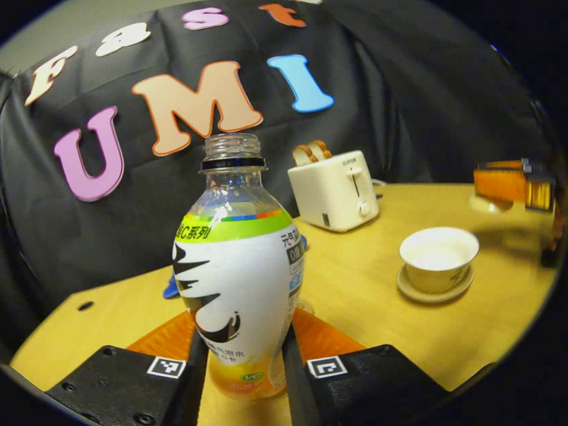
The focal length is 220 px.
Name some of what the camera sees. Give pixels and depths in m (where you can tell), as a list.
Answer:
- uncapped water bottle (237, 262)
- open teacup (438, 256)
- table (388, 324): 0.185 m

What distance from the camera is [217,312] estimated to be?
7.3 centimetres

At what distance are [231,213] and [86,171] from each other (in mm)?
811

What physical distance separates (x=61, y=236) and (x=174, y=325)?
33.08 inches

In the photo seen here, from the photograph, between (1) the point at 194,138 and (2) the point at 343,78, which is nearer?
(1) the point at 194,138

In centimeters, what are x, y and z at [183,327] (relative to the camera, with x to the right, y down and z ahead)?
(-5.0, 6.9, 8.9)

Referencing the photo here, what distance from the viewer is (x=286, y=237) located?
0.08 meters

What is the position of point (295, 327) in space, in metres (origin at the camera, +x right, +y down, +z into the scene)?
(0.009, 0.069, 0.100)

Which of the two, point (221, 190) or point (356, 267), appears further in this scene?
point (356, 267)

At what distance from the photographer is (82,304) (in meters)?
0.38

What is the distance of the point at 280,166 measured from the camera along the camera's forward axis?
0.76 m

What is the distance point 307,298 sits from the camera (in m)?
0.29

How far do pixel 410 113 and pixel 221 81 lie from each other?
0.86 m

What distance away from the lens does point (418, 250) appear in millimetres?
235

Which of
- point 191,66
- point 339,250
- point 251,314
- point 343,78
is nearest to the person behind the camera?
point 251,314

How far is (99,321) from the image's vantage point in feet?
0.94

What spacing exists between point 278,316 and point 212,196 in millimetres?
65

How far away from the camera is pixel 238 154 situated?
0.278 feet
